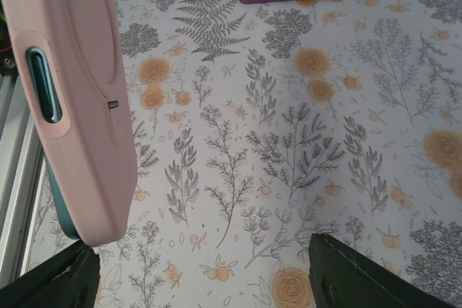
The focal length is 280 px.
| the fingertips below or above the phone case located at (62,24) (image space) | Below |
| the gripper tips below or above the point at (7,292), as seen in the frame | Above |
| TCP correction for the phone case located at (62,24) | Left by 4 centimetres and up by 7 centimetres |
